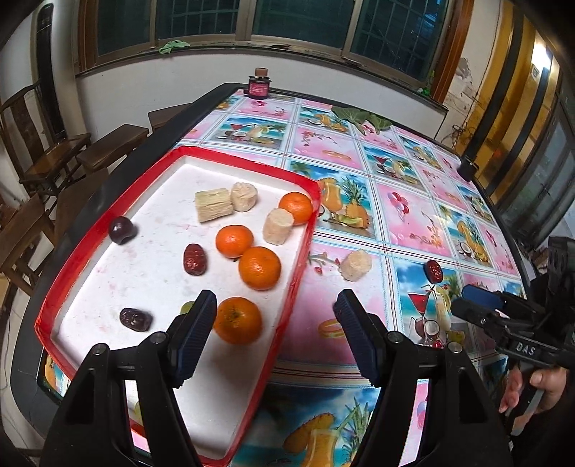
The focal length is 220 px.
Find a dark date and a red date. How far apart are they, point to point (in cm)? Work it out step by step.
Dark date: at (136, 319), depth ≈ 14.0 cm
Red date: at (195, 259), depth ≈ 18.2 cm
Offset across the image ≈ 6.0 cm
Depth offset = 18.2 - 14.0 = 4.2 cm
Distance = √(offset across the image² + depth offset²) = √(6.0² + 4.2²) = 7.3 cm
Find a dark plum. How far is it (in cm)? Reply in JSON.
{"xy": [122, 230], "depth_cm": 18.7}
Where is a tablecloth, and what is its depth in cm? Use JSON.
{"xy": [406, 201], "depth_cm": 32.0}
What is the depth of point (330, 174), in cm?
32.7
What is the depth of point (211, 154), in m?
0.27
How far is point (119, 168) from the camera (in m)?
0.28
